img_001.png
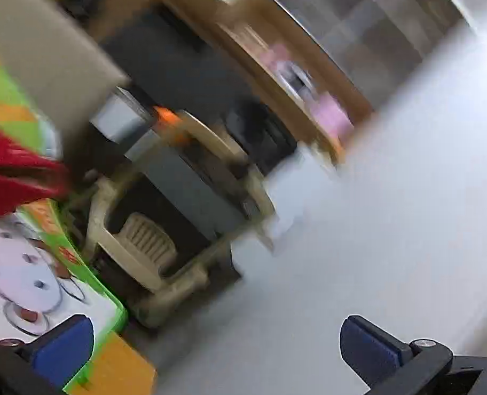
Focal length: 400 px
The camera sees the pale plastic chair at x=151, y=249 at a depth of 1.28 m.
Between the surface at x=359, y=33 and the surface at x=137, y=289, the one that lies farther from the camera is the surface at x=359, y=33.
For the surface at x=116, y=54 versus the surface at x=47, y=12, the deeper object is the surface at x=116, y=54.
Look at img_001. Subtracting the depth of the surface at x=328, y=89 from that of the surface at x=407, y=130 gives -0.61 m.
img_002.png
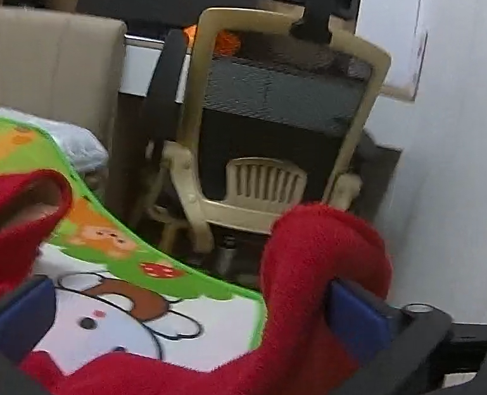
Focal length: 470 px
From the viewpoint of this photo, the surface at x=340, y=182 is 1.19 m away.
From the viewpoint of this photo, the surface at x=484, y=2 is 0.92 m away.
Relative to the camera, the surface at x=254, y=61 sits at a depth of 1.05 m.
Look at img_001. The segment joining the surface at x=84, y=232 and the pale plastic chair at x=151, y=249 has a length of 0.23 m.
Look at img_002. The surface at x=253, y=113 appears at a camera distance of 1.12 m.
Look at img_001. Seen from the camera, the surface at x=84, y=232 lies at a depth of 1.20 m.
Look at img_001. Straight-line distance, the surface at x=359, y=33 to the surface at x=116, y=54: 1.35 m.
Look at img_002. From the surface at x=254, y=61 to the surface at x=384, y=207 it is 0.76 m.
